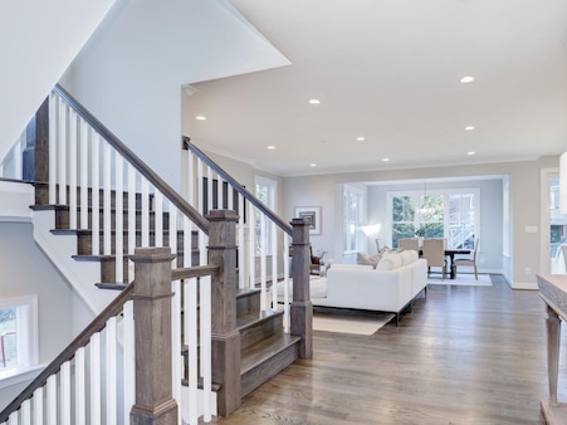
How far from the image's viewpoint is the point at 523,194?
6.90 meters

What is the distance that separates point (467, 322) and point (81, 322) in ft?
14.5

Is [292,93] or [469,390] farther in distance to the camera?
[292,93]

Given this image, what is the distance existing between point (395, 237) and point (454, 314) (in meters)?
5.78

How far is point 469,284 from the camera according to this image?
7.45 meters

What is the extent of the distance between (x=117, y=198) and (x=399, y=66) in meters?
2.57

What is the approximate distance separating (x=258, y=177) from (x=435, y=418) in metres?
7.02

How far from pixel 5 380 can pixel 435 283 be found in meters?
7.15

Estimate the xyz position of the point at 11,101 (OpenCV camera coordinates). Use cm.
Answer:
(-143, -59, 224)

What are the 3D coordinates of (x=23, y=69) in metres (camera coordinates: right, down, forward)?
(-1.28, -0.71, 2.09)

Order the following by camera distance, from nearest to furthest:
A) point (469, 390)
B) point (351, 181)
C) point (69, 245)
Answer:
point (469, 390) → point (69, 245) → point (351, 181)

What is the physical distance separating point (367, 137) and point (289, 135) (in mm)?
1226

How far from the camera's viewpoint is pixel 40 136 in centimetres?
355

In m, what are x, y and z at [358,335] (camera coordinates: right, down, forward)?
(0.83, 1.34, 3.97)

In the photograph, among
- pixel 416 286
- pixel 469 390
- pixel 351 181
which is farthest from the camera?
pixel 351 181

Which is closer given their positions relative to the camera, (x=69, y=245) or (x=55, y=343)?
(x=69, y=245)

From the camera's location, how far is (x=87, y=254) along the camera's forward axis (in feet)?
10.1

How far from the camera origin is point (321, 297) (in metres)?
4.99

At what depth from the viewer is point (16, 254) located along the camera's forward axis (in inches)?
153

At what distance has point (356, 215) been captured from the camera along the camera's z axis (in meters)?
9.97

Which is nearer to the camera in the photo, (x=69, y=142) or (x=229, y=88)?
(x=69, y=142)

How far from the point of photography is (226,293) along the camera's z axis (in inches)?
89.1

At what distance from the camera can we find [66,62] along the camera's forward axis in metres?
2.18
